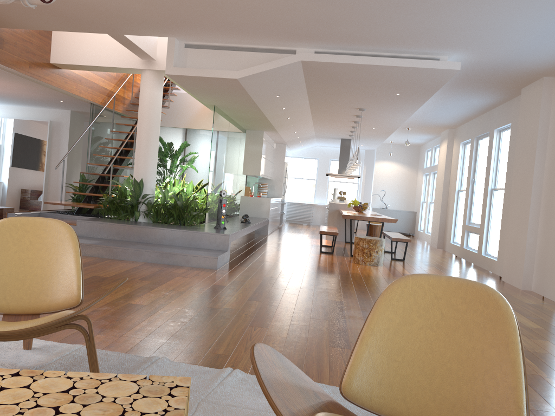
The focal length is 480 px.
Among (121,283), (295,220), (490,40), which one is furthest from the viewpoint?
(295,220)

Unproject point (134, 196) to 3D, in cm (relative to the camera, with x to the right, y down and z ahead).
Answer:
(-208, -16, 700)

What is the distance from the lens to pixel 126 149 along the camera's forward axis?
28.2ft

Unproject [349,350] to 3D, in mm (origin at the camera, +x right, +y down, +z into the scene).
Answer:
(469, 922, 3116)

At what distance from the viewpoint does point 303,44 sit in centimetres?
558

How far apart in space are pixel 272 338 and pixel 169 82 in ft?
27.7

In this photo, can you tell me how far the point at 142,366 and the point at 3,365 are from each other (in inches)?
26.0

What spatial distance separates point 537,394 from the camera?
263 cm

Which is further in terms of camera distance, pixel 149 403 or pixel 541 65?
pixel 541 65

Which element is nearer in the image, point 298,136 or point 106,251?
point 106,251

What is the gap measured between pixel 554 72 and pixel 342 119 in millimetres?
4307

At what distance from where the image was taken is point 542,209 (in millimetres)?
6015

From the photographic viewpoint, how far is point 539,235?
6055 millimetres

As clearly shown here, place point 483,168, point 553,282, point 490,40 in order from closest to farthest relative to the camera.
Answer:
point 490,40, point 553,282, point 483,168

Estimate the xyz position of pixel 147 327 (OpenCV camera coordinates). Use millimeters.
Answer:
(-871, 802, 3226)

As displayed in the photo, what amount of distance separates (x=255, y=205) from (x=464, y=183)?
14.5 ft

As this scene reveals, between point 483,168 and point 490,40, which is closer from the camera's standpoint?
point 490,40

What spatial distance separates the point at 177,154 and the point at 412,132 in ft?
18.7

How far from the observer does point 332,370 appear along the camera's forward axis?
2.72 m

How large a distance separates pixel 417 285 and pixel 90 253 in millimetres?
4954

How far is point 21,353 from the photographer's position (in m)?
2.57

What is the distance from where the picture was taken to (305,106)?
27.7 feet

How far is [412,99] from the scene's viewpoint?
722 centimetres
